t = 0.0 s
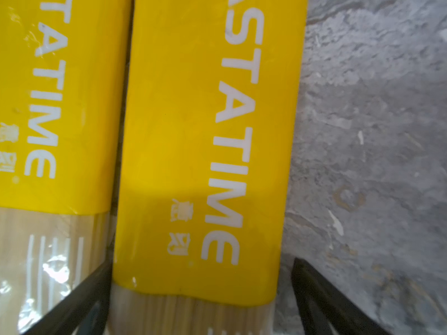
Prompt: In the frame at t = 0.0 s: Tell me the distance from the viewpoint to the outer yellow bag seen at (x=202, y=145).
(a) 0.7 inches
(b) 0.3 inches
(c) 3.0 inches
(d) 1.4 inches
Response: (c)

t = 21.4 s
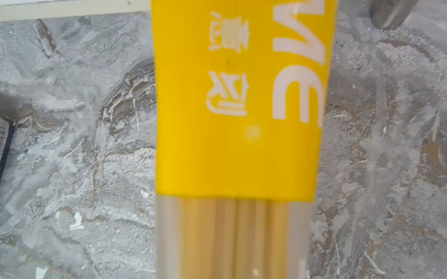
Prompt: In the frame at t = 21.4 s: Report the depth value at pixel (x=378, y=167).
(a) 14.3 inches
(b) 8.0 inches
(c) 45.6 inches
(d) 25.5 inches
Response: (b)

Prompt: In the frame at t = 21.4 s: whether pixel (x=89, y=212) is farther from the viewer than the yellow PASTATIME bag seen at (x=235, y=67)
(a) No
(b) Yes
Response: (b)

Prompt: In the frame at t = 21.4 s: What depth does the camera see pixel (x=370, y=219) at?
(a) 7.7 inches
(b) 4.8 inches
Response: (a)

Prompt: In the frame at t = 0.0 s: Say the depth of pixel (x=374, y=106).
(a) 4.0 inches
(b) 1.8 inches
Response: (a)

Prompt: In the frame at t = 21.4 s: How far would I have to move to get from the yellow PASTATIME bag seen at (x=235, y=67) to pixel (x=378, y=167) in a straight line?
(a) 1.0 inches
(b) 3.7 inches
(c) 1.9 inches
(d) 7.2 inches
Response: (d)

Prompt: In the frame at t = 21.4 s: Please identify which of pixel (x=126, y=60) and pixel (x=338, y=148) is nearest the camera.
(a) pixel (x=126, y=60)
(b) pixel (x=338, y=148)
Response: (b)

